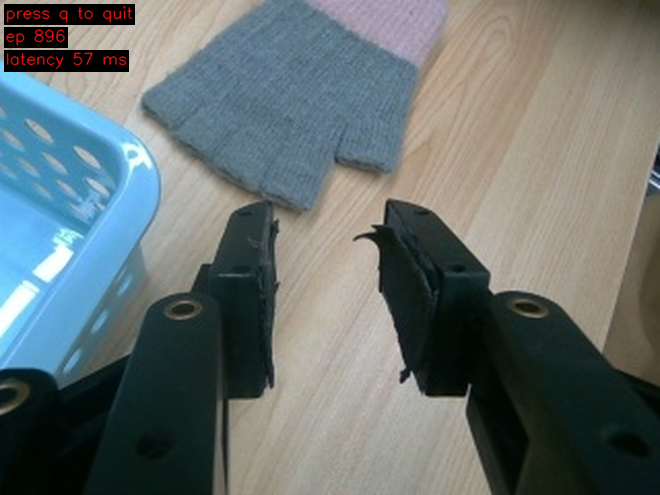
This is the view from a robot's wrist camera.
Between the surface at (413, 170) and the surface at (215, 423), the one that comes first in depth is the surface at (215, 423).
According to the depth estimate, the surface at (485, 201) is 23.3 cm from the camera.
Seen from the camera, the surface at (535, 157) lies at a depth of 25.2 cm.
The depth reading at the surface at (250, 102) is 21.1 cm.
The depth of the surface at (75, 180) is 13.2 cm.
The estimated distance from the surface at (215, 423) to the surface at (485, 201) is 20.7 cm.
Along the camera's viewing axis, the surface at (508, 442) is 7.0 cm out.
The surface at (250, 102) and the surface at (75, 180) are 10.1 cm apart.
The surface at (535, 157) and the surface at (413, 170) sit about 7.5 cm from each other.
